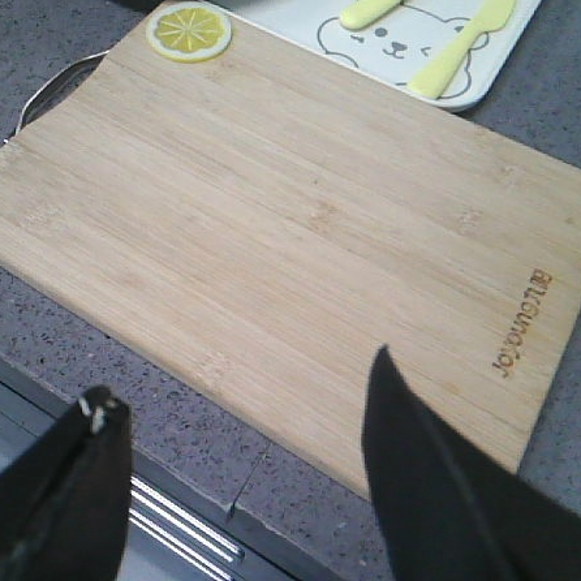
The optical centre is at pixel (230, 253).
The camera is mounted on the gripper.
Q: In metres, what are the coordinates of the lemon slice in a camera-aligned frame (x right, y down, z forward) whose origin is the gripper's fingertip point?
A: (-0.033, -0.186, 0.328)
